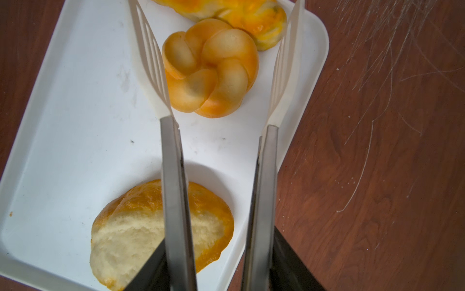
<question>If this photo were flipped top to bottom, would the large oval loaf at (141, 231) appear to the right or left of the braided stick at (234, 14)?</question>
<answer>left</answer>
<question>Which direction, right or left, would the large oval loaf at (141, 231) need to go to end up on the other side of the braided stick at (234, 14) as seen by the camera?</question>
<answer>right</answer>
